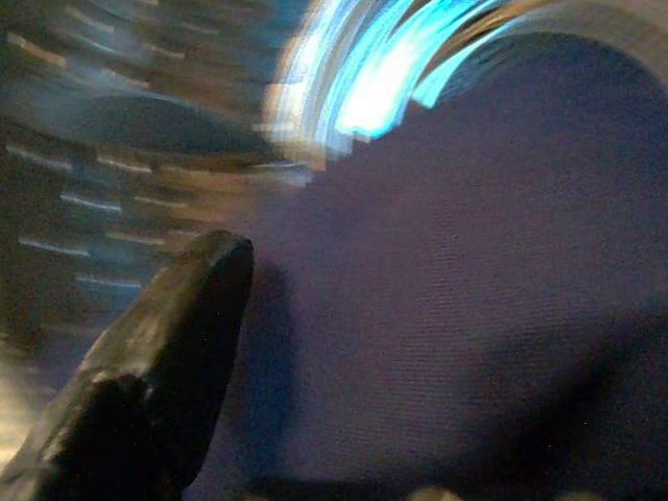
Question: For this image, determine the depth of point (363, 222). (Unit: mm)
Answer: Around 97 mm.

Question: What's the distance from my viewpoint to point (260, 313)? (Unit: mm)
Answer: I'd estimate 98 mm.

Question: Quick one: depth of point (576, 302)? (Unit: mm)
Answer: Estimated at 64 mm.

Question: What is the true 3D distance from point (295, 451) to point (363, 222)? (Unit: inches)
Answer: Approximately 1.9 in.

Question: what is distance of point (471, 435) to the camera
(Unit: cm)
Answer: Looks like 6.4 cm.

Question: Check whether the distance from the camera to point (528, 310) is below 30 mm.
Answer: Nope

